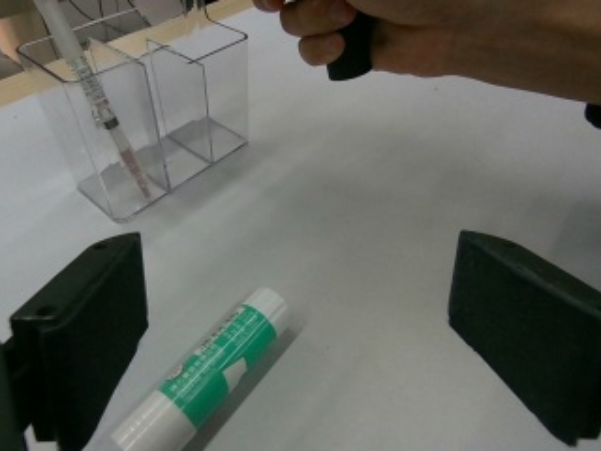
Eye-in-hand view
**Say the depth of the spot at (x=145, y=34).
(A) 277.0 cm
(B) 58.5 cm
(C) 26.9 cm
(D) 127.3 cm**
C

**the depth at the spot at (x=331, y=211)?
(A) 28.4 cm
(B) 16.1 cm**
A

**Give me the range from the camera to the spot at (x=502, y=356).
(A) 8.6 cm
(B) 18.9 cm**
A

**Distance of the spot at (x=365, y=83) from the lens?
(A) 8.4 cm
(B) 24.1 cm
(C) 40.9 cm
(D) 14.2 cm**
C

